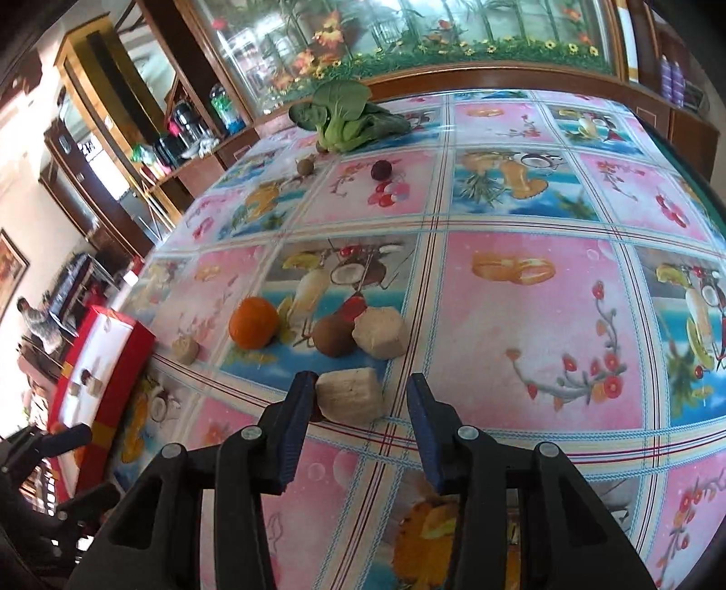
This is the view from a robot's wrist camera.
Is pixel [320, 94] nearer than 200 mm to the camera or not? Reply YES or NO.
NO
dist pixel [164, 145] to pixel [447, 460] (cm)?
181 cm
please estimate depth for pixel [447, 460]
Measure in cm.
7 cm
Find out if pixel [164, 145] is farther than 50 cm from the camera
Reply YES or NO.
YES
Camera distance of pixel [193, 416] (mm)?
160 mm
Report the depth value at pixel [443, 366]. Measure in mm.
129 mm
